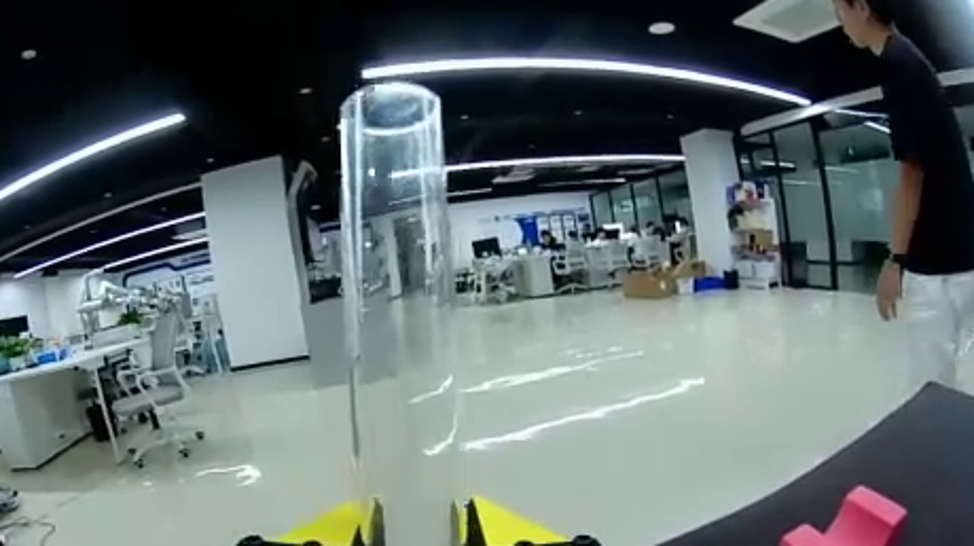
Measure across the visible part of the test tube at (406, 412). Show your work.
Actual size: about 2.2 cm
Edge pixels: (351, 415), (457, 410)
Apparent size = sqrt((457 - 351)^2 + (415 - 410)^2) = 106 px
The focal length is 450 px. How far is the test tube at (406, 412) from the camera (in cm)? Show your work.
Depth = focal length * actual size / apparent size = 450 * 2.2 / 106 = 9.3 cm
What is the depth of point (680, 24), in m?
2.75
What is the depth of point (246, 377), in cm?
439.8
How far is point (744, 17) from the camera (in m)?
2.38
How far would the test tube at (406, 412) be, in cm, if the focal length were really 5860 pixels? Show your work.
Depth = focal length * actual size / apparent size = 5860 * 2.2 / 106 = 121.6 cm
